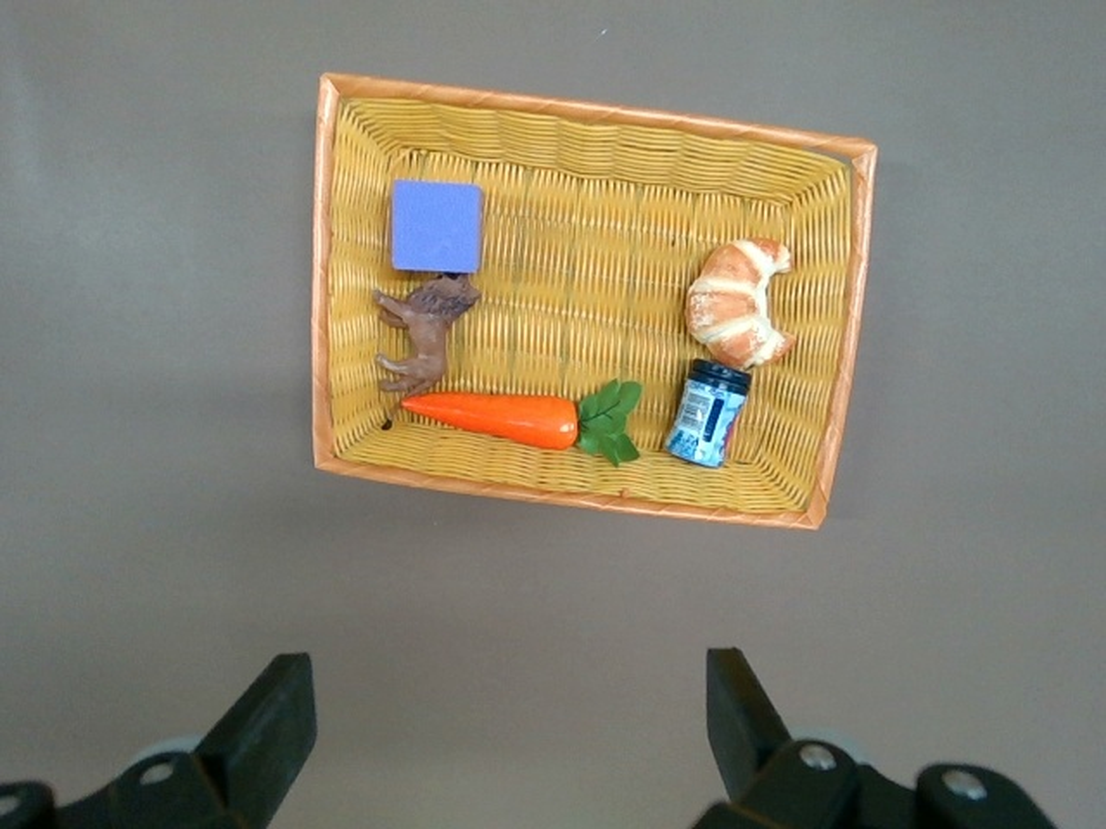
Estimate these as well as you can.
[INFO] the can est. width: 4.3 cm
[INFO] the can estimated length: 7.6 cm
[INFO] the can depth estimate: 50.7 cm
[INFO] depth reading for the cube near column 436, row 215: 46.5 cm
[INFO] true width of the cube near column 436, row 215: 6.0 cm
